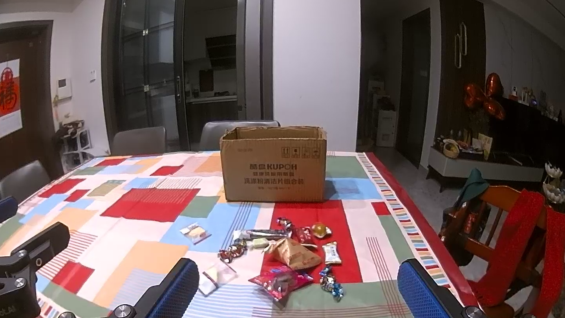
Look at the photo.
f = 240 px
Toward the open brown cardboard box located at [273, 168]: does the scattered wrapped snacks go closer to the camera or farther from the camera?
Answer:
farther
Which way in the image, up or down, should the robot move the open brown cardboard box located at [273, 168] to put it at the scattered wrapped snacks?
Answer:
down
Does the open brown cardboard box located at [273, 168] measure narrower than 14 cm?
Answer:
no
